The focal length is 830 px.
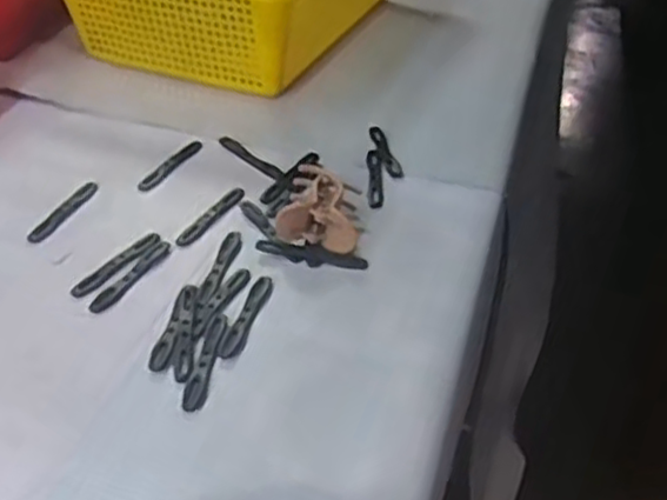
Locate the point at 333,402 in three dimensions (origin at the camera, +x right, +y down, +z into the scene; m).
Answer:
(0.000, 0.078, 0.420)

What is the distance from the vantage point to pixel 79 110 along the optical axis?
2.139 feet

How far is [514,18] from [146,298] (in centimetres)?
52.7

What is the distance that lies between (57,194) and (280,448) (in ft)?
0.889

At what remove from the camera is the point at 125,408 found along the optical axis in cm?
41.3

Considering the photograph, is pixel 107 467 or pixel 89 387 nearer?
pixel 107 467

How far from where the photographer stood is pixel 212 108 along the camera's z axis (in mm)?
650

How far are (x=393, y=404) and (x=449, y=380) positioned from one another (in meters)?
0.035

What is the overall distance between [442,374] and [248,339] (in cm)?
10.7

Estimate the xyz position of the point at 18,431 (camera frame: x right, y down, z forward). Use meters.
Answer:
(-0.153, 0.088, 0.401)

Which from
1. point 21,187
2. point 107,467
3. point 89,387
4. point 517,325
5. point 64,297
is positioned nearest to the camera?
point 107,467

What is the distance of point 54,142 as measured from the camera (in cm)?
61.5

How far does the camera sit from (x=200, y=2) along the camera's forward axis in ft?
2.042

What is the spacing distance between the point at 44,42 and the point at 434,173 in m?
0.373

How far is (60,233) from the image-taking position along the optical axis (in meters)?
0.525

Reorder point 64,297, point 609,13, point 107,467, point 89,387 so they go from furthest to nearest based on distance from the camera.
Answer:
point 609,13 → point 64,297 → point 89,387 → point 107,467

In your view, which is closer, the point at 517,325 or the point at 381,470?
the point at 381,470

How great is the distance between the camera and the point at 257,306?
0.474 m

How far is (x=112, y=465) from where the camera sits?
0.385 metres

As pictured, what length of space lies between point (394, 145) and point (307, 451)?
288 mm

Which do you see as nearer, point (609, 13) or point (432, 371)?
point (432, 371)

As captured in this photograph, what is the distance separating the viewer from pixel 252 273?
0.496 metres

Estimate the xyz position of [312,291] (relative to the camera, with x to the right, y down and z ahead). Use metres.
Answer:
(-0.012, 0.024, 0.489)
